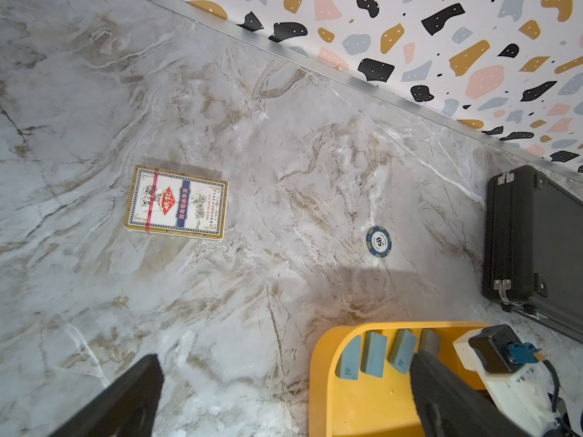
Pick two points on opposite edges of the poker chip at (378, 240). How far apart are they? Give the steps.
Physical span ≈ 3.9 cm
Edge pixels: (378, 226), (378, 257)
Span in pixels = 257 − 226 = 31 px
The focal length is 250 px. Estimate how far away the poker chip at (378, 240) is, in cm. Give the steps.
Depth = focal length × physical span / span in pixels = 250 × 3.9 / 31 = 31.5 cm
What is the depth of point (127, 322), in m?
0.228
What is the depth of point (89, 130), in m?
0.247
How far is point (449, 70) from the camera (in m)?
0.384
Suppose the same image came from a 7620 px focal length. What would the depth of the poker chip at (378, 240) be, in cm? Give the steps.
Depth = focal length × physical span / span in pixels = 7620 × 3.9 / 31 = 958.6 cm
